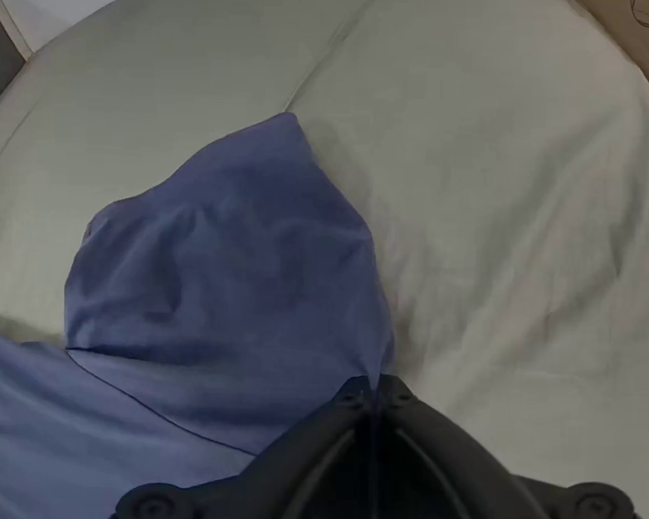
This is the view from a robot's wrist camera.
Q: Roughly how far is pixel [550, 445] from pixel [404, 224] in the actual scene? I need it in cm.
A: About 13 centimetres apart.
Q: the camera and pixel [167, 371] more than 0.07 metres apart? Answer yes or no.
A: yes
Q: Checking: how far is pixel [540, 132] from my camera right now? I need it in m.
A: The depth is 0.16 metres.
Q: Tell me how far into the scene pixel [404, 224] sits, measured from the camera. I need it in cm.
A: It's roughly 15 centimetres from the lens.
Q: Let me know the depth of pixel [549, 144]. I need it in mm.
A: Looks like 160 millimetres.
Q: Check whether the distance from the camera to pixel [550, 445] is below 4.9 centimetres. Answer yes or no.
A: no
